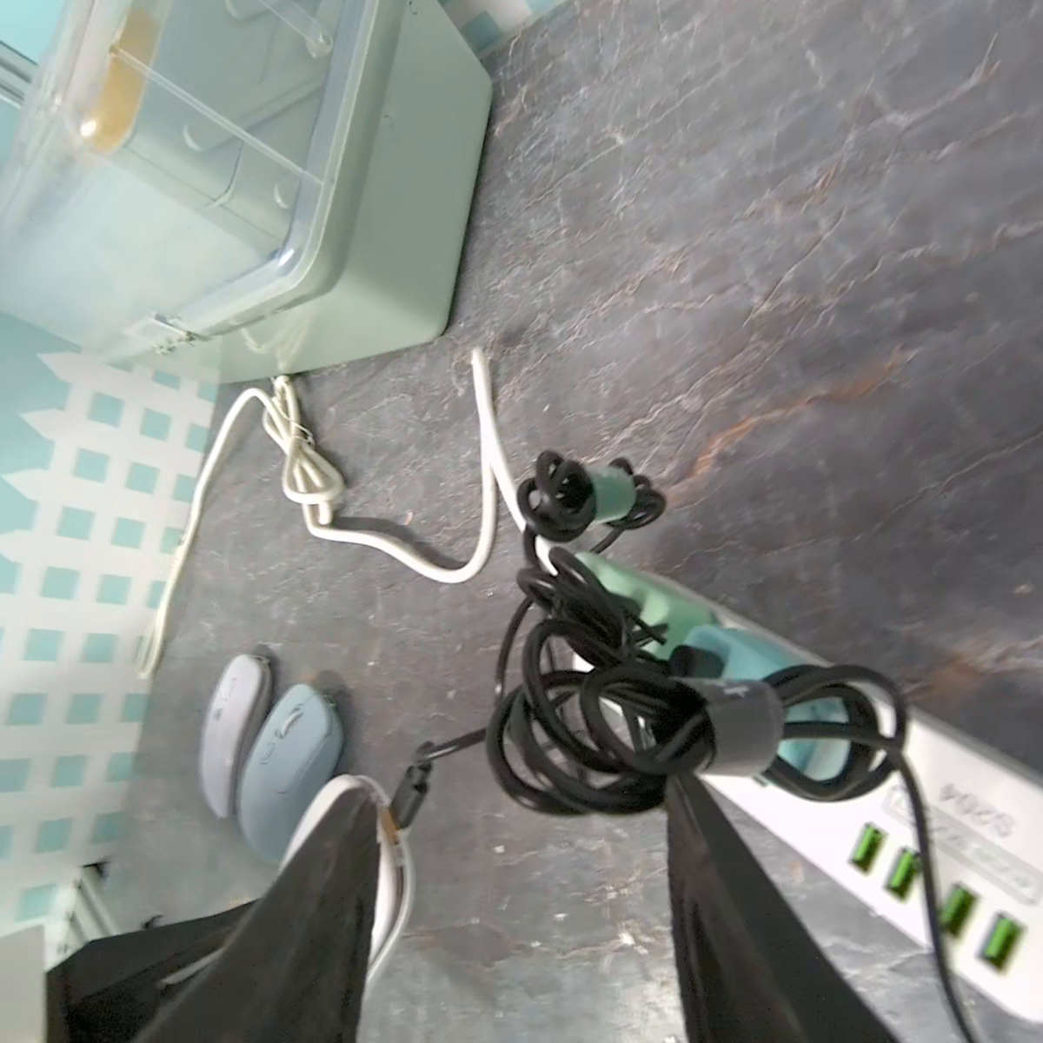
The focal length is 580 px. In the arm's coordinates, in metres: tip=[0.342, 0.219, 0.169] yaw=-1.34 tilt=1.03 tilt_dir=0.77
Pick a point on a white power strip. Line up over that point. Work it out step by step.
White power strip: at (1029, 845)
Going straight down, the gripper lands at: (583, 826)
Offset right in the picture: about 0.060 m
Offset up in the picture: about -0.009 m
Picture right, in the arm's axes = (cos(yaw), sin(yaw)) = (cos(-1.34), sin(-1.34)) = (0.229, -0.973)
Picture up, in the arm's axes = (-sin(yaw), cos(yaw)) = (0.973, 0.229)
Move = offset right * picture right + offset up * picture up = 0.060 * (0.229, -0.973) + (-0.009) * (0.973, 0.229) = (0.005, -0.060) m
Target = tip + move = (0.342, 0.219) + (0.005, -0.060) = (0.347, 0.159) m
Distance to move = sqrt(0.005^2 + (-0.060)^2) = 0.060 m
Lined up before moving (within 0.02 m)? 0.060 >= 0.02, so no
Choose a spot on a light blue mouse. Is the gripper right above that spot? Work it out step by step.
Light blue mouse: at (299, 740)
Going straight down, the gripper lands at: (583, 826)
Offset right in the picture: about -0.292 m
Offset up in the picture: about 0.013 m
Picture right, in the arm's axes = (cos(yaw), sin(yaw)) = (cos(-1.34), sin(-1.34)) = (0.229, -0.973)
Picture up, in the arm's axes = (-sin(yaw), cos(yaw)) = (0.973, 0.229)
Move = offset right * picture right + offset up * picture up = -0.292 * (0.229, -0.973) + 0.013 * (0.973, 0.229) = (-0.054, 0.287) m
Target = tip + move = (0.342, 0.219) + (-0.054, 0.287) = (0.288, 0.506) m
Distance to move = sqrt((-0.054)^2 + 0.287^2) = 0.292 m
Lined up (within 0.02 m)? 0.292 >= 0.02, so no
